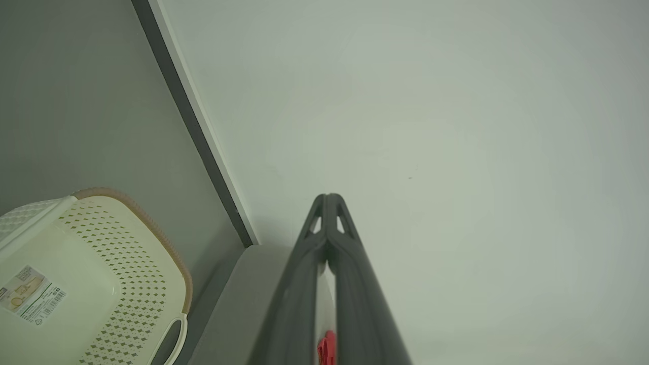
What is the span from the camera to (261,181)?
532 mm

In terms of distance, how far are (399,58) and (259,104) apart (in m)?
0.255

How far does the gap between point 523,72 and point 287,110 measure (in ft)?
1.259

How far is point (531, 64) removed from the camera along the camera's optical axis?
0.350 meters

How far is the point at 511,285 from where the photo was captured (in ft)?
1.775

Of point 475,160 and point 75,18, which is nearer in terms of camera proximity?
point 75,18

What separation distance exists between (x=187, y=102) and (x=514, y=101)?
57.0cm

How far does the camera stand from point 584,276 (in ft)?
1.753

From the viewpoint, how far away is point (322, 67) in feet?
1.327

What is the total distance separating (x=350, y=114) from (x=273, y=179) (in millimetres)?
213

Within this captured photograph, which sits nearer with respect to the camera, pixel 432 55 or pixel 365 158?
pixel 432 55

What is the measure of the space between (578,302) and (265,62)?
0.911 m

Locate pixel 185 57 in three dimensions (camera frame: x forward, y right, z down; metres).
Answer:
(0.435, -0.257, -0.248)

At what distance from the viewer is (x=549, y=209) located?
1.467ft

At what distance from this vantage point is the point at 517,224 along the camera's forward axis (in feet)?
1.545

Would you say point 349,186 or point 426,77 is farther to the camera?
point 349,186

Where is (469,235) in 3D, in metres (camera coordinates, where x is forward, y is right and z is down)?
(0.500, 0.296, 0.088)

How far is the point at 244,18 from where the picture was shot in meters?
0.389

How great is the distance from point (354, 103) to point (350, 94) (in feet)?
0.056

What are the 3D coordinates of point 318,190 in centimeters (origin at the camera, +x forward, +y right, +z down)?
(51.6, -1.7, -0.5)

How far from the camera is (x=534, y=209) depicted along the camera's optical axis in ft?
1.484
